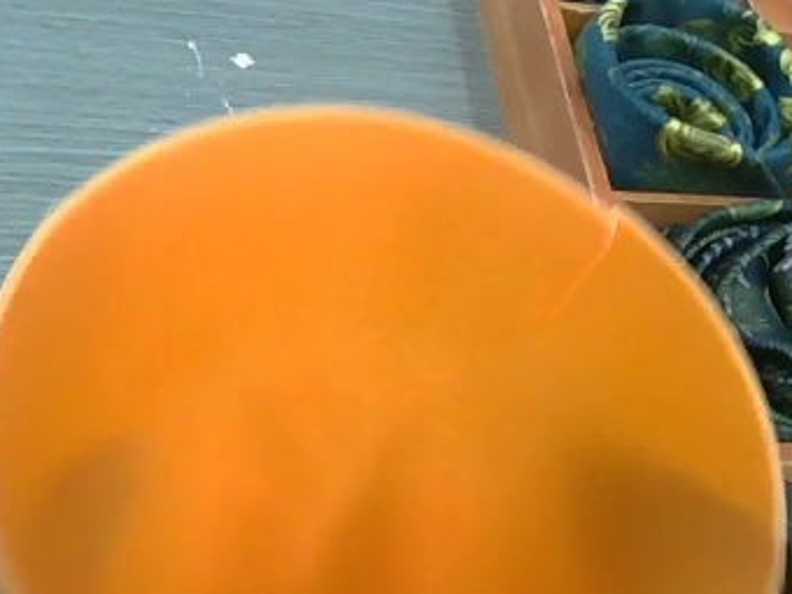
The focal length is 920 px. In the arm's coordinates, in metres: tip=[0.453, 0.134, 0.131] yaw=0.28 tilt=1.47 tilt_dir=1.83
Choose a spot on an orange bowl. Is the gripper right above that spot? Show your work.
Orange bowl: pixel (373, 499)
Where the gripper would land: (360, 431)
Gap right in the image ~ 0.001 m
Gap up in the image ~ -0.013 m
Image right, in the arm's axes = (cos(yaw), sin(yaw)) = (cos(0.28), sin(0.28)) = (0.961, 0.276)
Image up, in the arm's axes = (-sin(yaw), cos(yaw)) = (-0.276, 0.961)
Move = gap right * image right + gap up * image up = 0.001 * (0.961, 0.276) + (-0.013) * (-0.276, 0.961) = (0.005, -0.012) m
New position = tip + move = (0.453, 0.134) + (0.005, -0.012) = (0.458, 0.122) m
Length of the move = sqrt(0.005**2 + (-0.012)**2) = 0.013 m
Lined up (within 0.02 m)? 0.013 < 0.02, so yes
